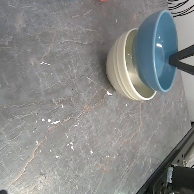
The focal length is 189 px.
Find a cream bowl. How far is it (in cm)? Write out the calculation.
Pixel: (119, 65)
Opposite edges: (118, 38), (136, 100)
Apparent size = √((136 − 118)² + (100 − 38)²) = 65 px
Actual size ≈ 9.7 cm
Distance from the camera = focal length × actual size / apparent size = 189 × 9.7 / 65 = 28.2 cm
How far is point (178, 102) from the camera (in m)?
0.590
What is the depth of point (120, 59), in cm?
28.7
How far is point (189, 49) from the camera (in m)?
0.314
